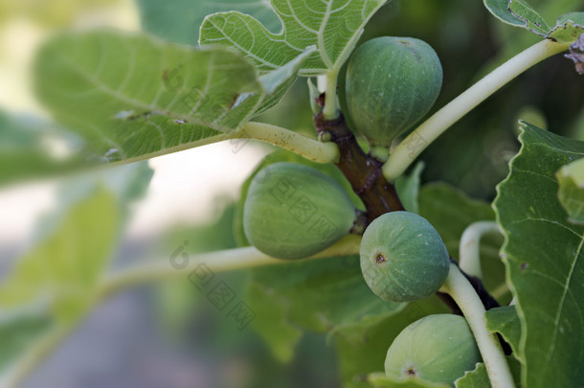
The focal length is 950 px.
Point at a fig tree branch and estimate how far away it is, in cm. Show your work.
Pixel: (359, 167)
Edge pixels: (318, 99), (389, 211)
Size in pixels = sqrt((389 - 318)^2 + (211 - 99)^2) = 133 px
Actual size: about 4.9 cm
Depth = focal length * actual size / size in pixels = 950 * 4.9 / 133 = 35.0 cm
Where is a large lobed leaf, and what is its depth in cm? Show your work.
Pixel: (152, 92)
Edge pixels: (37, 88), (282, 94)
Size in pixels = sqrt((282 - 37)^2 + (94 - 88)^2) = 245 px
Actual size: about 7.8 cm
Depth = focal length * actual size / size in pixels = 950 * 7.8 / 245 = 30.2 cm
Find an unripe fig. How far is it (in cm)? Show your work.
Pixel: (296, 211)
Edge pixels: (243, 211), (355, 213)
Size in pixels = sqrt((355 - 243)^2 + (213 - 211)^2) = 112 px
Actual size: about 4.2 cm
Depth = focal length * actual size / size in pixels = 950 * 4.2 / 112 = 35.6 cm
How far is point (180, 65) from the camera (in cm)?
29.8
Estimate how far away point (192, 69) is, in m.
0.301
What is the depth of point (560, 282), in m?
0.316
